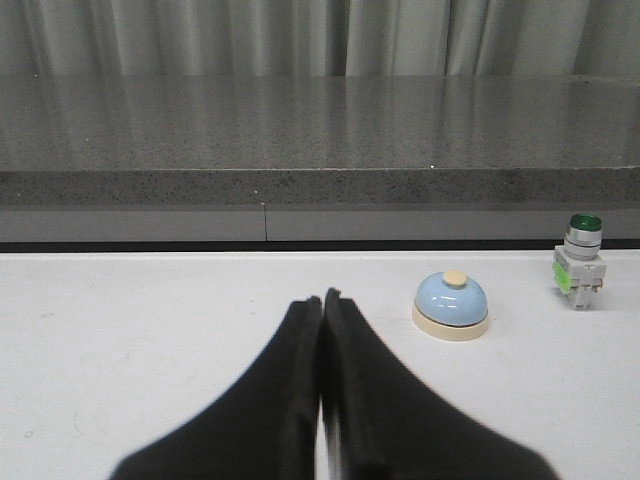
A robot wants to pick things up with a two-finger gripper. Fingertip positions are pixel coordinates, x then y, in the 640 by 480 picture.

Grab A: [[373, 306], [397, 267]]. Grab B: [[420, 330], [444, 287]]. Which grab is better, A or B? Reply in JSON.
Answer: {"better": "B", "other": "misses"}

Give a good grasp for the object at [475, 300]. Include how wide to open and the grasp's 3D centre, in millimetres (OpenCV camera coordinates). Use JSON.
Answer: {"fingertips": [[402, 294], [502, 324]], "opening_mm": 86, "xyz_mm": [111, 78, 422]}

